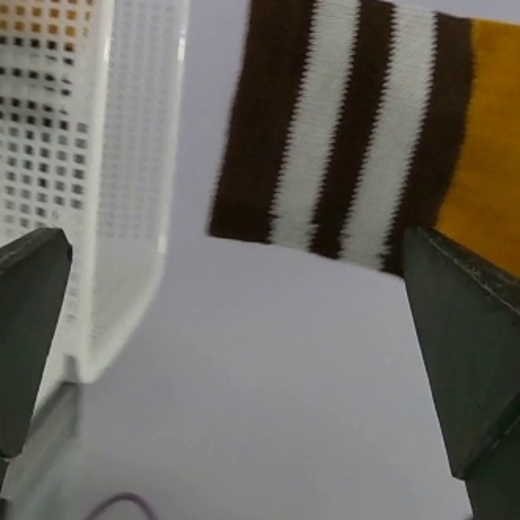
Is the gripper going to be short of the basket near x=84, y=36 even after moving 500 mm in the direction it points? No.
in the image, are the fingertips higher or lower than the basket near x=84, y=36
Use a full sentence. The fingertips are lower in the image.
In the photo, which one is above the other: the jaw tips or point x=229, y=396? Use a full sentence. The jaw tips appear above point x=229, y=396 in the photo.
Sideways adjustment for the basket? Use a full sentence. Taken left-right from the claw, the basket is located 107 mm left.
